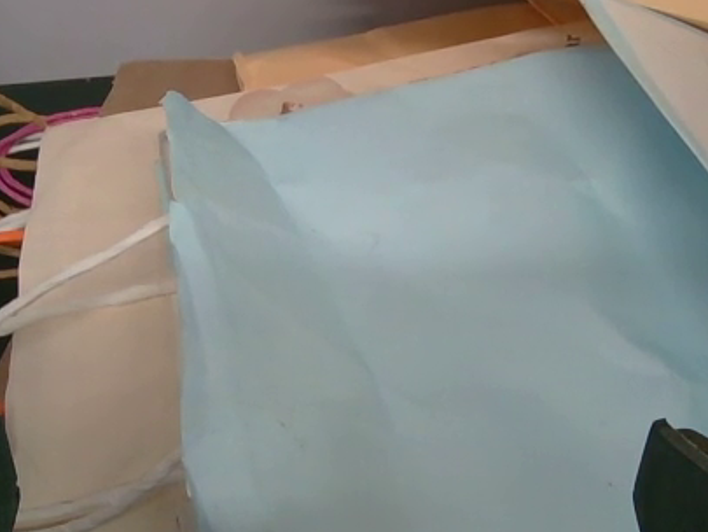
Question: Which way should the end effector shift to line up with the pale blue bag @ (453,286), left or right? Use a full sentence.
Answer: The pale blue bag lies to the gripper's right.

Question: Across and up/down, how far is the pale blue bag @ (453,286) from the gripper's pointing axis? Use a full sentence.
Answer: To center the pale blue bag @ (453,286) on the tool axis, the gripper moves 0.039 meters right and 0.039 meters down.

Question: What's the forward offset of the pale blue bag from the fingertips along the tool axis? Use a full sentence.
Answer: Along the tool axis, the pale blue bag sits beyond the tool tip by 0.117 meters.

